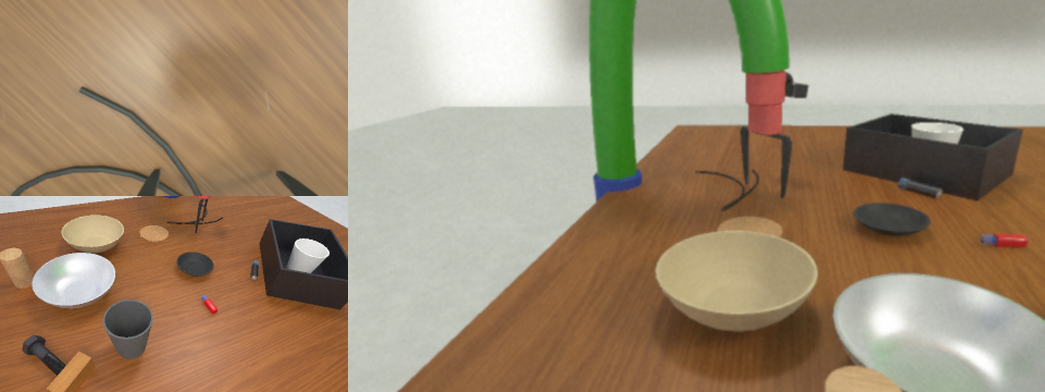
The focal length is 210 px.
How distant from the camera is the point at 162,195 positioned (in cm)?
16.2

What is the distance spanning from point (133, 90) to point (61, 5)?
76 millimetres

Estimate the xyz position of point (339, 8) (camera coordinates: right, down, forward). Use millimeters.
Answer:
(111, -60, 139)

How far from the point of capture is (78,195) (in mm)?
164

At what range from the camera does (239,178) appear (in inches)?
6.23

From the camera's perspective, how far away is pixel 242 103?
150 mm

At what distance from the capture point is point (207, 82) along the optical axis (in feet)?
0.487

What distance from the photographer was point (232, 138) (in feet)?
0.505

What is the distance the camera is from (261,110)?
15.0 centimetres

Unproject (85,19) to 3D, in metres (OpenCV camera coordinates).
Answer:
(-0.062, -0.055, 0.145)

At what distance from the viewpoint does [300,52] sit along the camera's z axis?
14.4 centimetres

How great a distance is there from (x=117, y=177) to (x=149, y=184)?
4.0cm

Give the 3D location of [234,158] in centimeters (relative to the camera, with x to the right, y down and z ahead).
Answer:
(4.5, 4.5, 15.6)

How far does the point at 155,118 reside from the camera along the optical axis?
0.503ft
